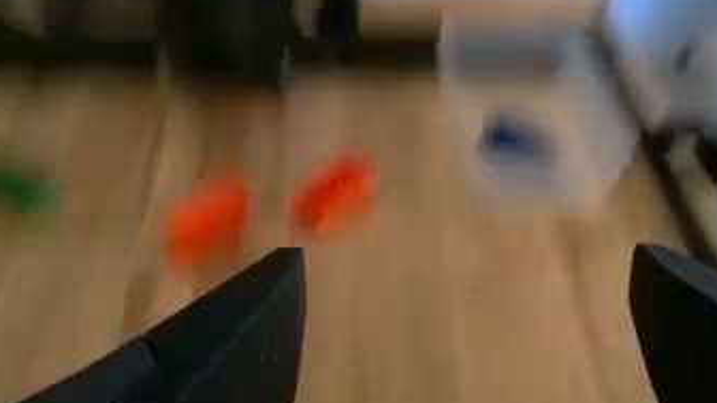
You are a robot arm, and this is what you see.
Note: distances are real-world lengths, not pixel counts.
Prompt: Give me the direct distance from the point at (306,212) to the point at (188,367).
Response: The real-world distance between the point at (306,212) and the point at (188,367) is approximately 47.1 cm.

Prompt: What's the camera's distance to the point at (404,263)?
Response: The camera is separated from the point at (404,263) by 51.9 cm.

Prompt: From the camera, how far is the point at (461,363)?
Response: The z-distance from the camera to the point at (461,363) is 46.1 cm.

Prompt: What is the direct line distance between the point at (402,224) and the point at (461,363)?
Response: The direct distance between the point at (402,224) and the point at (461,363) works out to 12.6 cm.

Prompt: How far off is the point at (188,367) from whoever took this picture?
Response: The point at (188,367) has a depth from the camera of 7.0 cm.

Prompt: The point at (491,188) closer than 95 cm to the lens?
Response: yes

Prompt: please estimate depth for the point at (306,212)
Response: From the viewpoint of this photo, the point at (306,212) is 54.1 cm away.

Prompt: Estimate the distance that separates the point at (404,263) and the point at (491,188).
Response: The point at (404,263) and the point at (491,188) are 11.0 cm apart.

